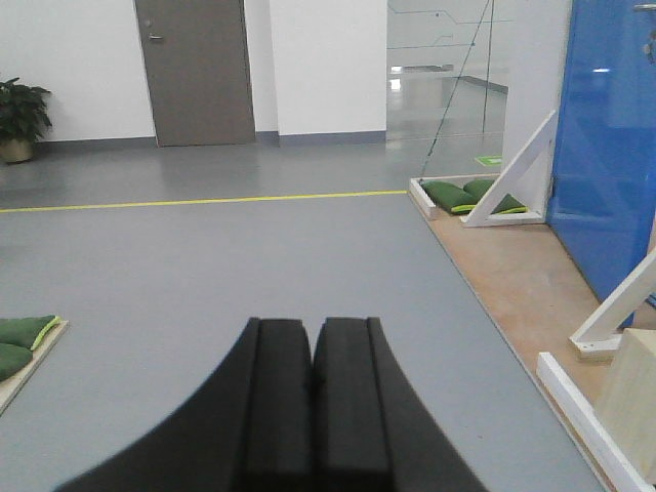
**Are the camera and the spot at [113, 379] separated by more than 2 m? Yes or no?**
No

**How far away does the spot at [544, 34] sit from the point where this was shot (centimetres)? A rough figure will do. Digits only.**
240

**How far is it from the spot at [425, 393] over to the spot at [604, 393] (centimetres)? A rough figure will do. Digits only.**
45

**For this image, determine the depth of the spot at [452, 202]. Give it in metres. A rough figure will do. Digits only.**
2.69

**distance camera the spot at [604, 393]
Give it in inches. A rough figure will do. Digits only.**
46

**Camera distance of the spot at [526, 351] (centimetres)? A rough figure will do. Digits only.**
158

